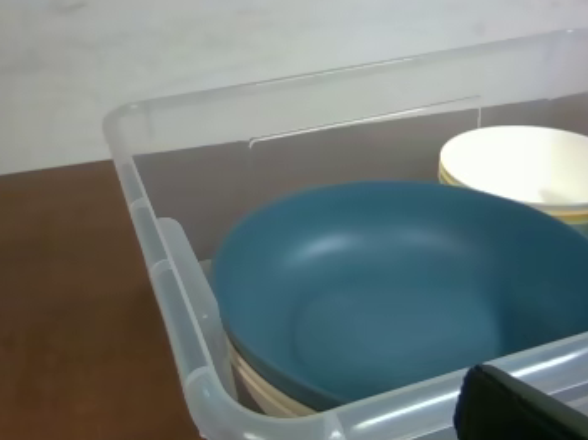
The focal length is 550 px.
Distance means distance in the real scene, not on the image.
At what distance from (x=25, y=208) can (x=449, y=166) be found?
38.2cm

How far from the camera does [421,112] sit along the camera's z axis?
426 millimetres

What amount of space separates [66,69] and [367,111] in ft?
1.072

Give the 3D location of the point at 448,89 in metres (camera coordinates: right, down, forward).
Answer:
(0.112, -0.097, 0.425)

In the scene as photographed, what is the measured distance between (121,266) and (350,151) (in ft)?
0.651

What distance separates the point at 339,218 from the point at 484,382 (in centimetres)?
27.7

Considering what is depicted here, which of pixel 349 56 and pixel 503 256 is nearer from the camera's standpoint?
pixel 503 256

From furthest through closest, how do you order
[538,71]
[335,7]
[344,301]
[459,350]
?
[335,7] → [538,71] → [344,301] → [459,350]

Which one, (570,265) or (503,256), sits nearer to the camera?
(570,265)

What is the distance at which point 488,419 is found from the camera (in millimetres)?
93

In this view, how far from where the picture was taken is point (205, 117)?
36.5 centimetres

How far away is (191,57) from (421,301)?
368 mm

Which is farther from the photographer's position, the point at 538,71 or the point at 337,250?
the point at 538,71

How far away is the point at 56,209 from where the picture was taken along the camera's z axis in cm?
49.4

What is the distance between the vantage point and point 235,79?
597mm

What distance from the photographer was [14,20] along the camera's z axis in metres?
0.500

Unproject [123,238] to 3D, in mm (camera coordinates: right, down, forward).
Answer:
(-147, 16, 453)

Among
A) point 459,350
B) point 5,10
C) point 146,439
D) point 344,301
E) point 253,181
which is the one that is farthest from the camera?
point 5,10

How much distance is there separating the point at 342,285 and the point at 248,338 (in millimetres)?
88

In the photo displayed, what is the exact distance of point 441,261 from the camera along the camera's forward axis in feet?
1.193

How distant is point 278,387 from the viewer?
0.231 metres

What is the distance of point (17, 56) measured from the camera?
0.516 m

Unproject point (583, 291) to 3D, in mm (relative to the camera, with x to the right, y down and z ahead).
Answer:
(147, 37, 308)
